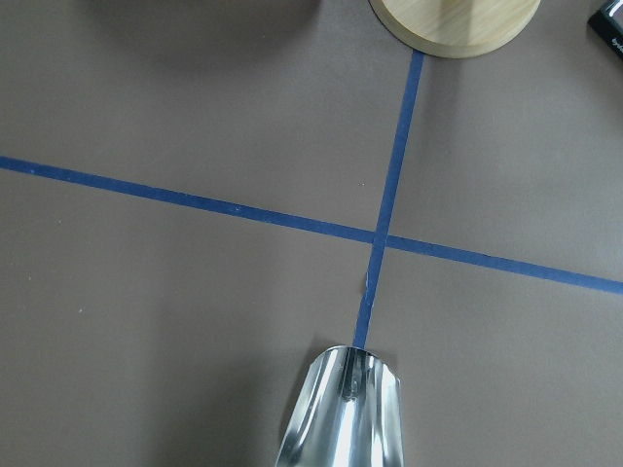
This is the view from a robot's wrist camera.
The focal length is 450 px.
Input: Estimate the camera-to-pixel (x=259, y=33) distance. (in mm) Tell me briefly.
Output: It's about 371 millimeters away.
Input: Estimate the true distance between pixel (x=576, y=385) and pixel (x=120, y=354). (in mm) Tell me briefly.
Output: Straight line: 369 millimeters.
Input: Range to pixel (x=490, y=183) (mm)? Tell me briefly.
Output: 368 millimeters from the camera.
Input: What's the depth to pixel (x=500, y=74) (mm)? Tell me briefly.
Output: Maybe 372 millimeters.
